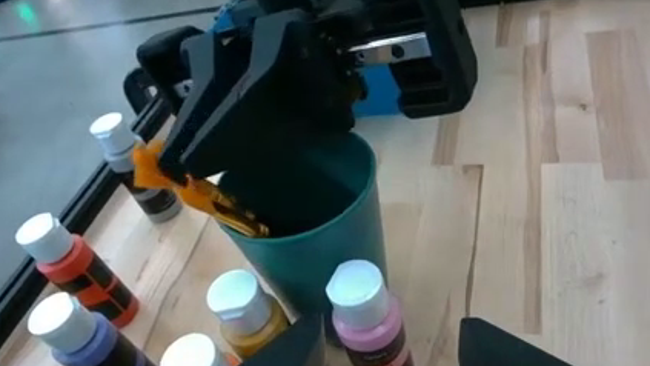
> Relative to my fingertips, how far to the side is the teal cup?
The left/right gap between the gripper fingers and the teal cup measures 0.030 meters to the left.
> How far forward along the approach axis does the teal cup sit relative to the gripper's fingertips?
Ignoring sideways offset, the teal cup is ahead of the fingertips along the gripper's axis by 0.158 meters.
